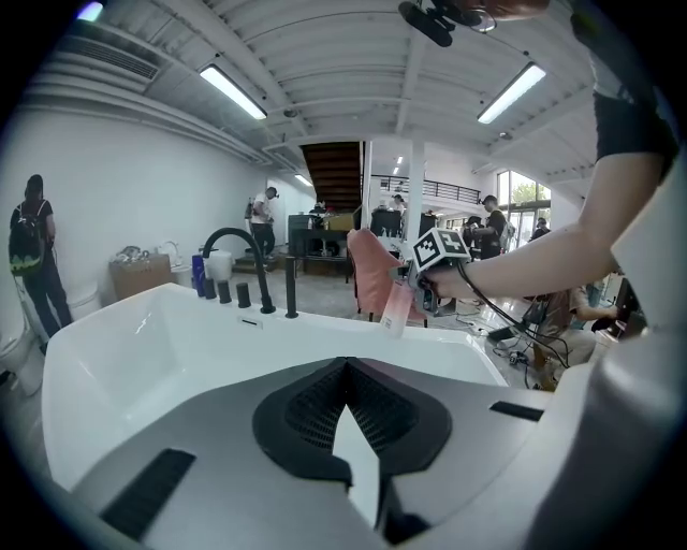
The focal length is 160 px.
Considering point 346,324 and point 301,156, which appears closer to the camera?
point 346,324

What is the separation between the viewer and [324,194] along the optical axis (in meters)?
4.301

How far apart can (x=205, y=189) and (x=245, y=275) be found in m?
1.849

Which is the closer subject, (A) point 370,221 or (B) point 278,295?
(B) point 278,295

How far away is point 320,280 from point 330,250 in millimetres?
691

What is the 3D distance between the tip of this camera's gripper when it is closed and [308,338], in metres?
0.395

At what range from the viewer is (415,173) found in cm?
250.4

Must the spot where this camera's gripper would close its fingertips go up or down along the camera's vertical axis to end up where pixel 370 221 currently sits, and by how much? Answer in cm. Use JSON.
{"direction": "up", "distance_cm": 121.3}

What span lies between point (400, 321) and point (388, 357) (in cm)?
10.3

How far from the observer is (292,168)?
4.021 m

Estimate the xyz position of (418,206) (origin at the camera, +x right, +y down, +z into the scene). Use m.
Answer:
(1.322, -1.227, 2.629)

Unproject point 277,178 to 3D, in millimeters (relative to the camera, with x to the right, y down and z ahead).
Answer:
(-2064, -2992, 4389)

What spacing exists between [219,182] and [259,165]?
1.477 metres

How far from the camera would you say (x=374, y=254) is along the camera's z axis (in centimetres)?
103.2

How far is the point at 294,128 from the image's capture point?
2506mm

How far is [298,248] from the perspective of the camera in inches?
118.82

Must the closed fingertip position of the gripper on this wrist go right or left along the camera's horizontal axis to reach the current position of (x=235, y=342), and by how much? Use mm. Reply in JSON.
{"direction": "left", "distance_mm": 374}

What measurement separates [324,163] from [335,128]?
104.5 cm

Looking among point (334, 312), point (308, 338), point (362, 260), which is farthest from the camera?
point (334, 312)

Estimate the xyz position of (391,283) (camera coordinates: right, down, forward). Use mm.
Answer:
(317, 53, 1065)

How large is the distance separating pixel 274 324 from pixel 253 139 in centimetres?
407.8

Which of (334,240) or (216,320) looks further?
(334,240)

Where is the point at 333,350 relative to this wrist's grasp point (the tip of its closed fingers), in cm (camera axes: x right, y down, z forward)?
(-3.9, 16.3, 33.0)

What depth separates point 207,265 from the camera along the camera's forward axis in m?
2.171

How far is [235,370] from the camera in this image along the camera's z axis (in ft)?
1.314

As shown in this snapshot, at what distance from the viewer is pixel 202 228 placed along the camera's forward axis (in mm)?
2390

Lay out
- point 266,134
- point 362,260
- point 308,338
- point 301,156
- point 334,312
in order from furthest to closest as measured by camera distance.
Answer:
point 301,156
point 266,134
point 334,312
point 362,260
point 308,338
